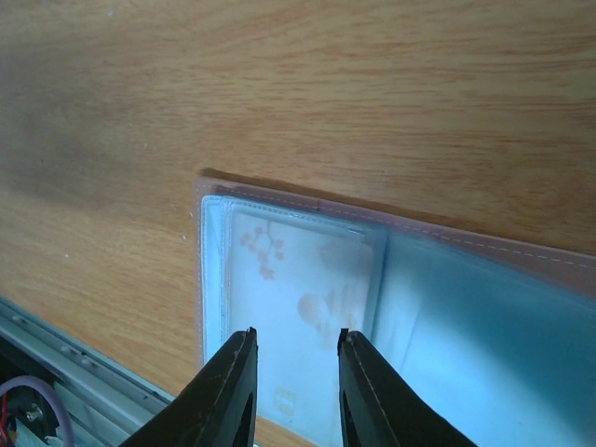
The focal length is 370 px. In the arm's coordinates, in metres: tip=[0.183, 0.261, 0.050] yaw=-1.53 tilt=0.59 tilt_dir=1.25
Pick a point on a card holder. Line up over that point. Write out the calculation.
Card holder: at (482, 320)
Going straight down, the gripper lands at: (349, 302)
Offset right in the image ≈ 0.039 m
Offset up in the image ≈ 0.002 m
Image right, in the arm's axes = (cos(yaw), sin(yaw)) = (cos(-1.53), sin(-1.53)) = (0.041, -0.999)
Image up, in the arm's axes = (-sin(yaw), cos(yaw)) = (0.999, 0.041)
Move = offset right * image right + offset up * image up = 0.039 * (0.041, -0.999) + 0.002 * (0.999, 0.041) = (0.004, -0.039) m
Target = tip + move = (0.183, 0.261) + (0.004, -0.039) = (0.187, 0.222) m
Length of the move = sqrt(0.004^2 + (-0.039)^2) = 0.039 m
Already lined up (within 0.02 m)? 0.039 >= 0.02, so no
